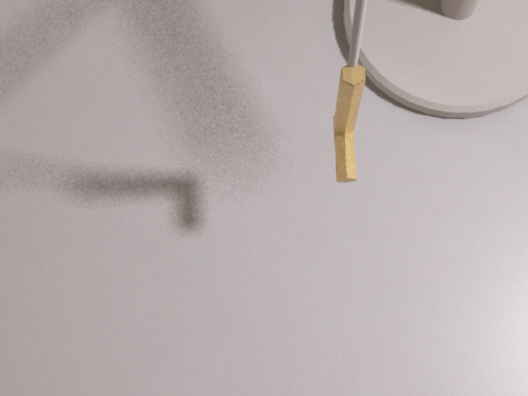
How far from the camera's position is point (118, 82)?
454mm

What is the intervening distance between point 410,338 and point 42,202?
223 mm

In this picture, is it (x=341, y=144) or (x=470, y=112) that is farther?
(x=470, y=112)

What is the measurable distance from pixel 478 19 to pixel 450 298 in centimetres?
16.2

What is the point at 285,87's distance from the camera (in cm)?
44.7

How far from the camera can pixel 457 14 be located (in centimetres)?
43.1

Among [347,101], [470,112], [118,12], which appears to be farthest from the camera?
[118,12]

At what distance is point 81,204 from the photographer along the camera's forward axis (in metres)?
0.436

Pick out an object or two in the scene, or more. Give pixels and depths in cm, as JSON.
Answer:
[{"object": "hex key", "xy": [346, 120], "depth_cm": 29.1}]

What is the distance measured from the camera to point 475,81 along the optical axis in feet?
1.400

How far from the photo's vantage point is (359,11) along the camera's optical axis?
8.50 inches

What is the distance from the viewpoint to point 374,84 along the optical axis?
441 millimetres

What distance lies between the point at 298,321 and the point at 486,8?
211 mm

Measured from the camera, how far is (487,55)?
43.0cm

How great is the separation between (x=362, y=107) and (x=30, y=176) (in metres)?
0.200

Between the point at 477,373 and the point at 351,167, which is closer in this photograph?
the point at 351,167

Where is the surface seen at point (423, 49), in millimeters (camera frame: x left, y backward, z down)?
(-92, -433, -85)

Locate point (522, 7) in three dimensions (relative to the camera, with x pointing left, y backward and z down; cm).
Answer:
(-15.1, -43.7, -11.1)
